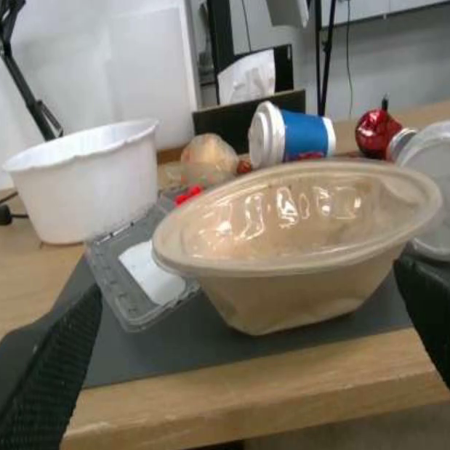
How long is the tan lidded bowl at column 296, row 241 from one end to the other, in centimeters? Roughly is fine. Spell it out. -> eighteen centimetres
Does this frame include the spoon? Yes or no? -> no
